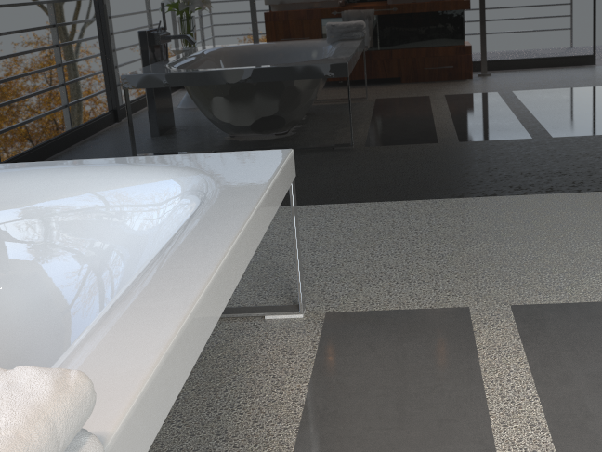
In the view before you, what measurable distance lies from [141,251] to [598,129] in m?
2.13

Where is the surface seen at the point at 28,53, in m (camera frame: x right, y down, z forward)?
(-1.18, -0.75, 3.65)

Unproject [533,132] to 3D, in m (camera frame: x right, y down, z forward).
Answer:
(1.00, -0.40, 3.48)

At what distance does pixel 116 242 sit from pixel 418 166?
1656 mm

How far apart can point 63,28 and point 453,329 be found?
2.25m

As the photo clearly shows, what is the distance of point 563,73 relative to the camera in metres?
3.39

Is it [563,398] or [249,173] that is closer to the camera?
[563,398]

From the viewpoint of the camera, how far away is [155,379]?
112cm

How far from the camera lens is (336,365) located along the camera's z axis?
7.15 ft

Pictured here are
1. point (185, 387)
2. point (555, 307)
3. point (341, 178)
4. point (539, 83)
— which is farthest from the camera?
point (341, 178)

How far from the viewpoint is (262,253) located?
3.11 meters

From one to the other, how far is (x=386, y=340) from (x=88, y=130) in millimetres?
1990

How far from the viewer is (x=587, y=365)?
2.05 meters

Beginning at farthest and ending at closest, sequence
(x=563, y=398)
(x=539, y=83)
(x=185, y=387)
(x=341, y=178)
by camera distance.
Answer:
1. (x=341, y=178)
2. (x=539, y=83)
3. (x=185, y=387)
4. (x=563, y=398)

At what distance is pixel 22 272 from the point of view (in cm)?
237

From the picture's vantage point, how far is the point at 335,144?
360 centimetres

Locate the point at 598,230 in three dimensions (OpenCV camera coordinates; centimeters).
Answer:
(112, 2, 303)

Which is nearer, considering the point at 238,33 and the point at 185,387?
the point at 185,387

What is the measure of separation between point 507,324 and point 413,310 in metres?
0.29

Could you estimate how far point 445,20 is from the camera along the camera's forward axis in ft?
11.1

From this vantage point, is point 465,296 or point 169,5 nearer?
point 465,296

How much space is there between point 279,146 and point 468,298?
4.55 ft

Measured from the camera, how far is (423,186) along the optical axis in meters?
3.61
